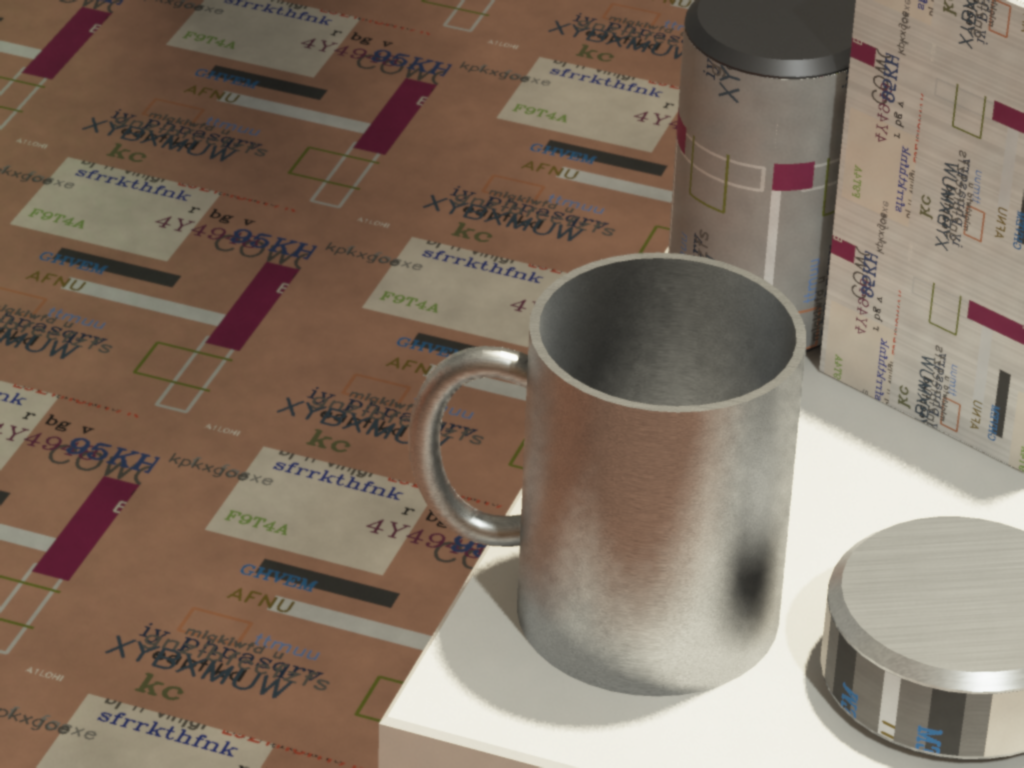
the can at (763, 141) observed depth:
1.285 meters
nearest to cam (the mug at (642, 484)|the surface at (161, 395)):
the mug at (642, 484)
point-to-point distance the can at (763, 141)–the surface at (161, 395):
1.455 meters
